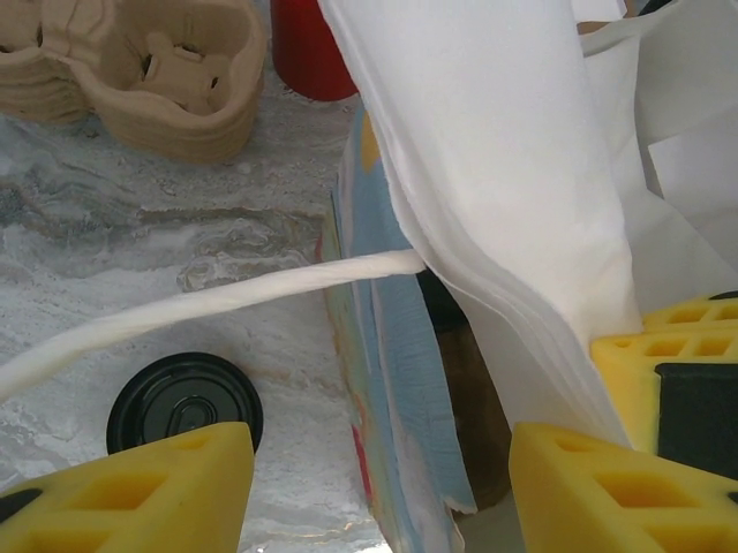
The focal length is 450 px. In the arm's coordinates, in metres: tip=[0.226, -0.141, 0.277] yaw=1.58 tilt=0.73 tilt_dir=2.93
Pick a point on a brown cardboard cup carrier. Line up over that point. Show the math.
Brown cardboard cup carrier: at (150, 69)
Where the gripper would land: (313, 412)
Offset right in the image ≈ -0.126 m
Offset up in the image ≈ 0.230 m
Image right, in the arm's axes = (cos(yaw), sin(yaw)) = (cos(1.58), sin(1.58)) = (-0.009, 1.000)
Image up, in the arm's axes = (-sin(yaw), cos(yaw)) = (-1.000, -0.009)
Move = offset right · image right + offset up · image up = -0.126 · (-0.009, 1.000) + 0.230 · (-1.000, -0.009) = (-0.229, -0.128) m
New position = tip + move = (0.226, -0.141) + (-0.229, -0.128) = (-0.003, -0.269) m
Length of the move = √((-0.229)² + (-0.128)²) = 0.262 m
Already lined up (within 0.02 m)? 0.262 ≥ 0.02, so no
